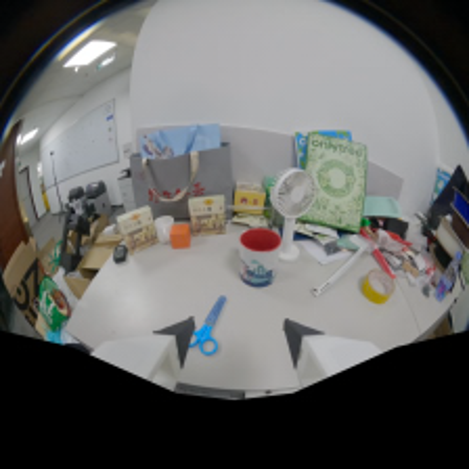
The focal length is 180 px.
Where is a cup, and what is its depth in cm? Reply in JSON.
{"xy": [254, 269], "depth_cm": 33.6}
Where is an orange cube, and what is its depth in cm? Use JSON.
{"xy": [179, 235], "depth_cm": 46.0}
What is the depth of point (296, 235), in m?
0.522
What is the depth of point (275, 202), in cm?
34.2
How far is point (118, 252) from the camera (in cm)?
43.8
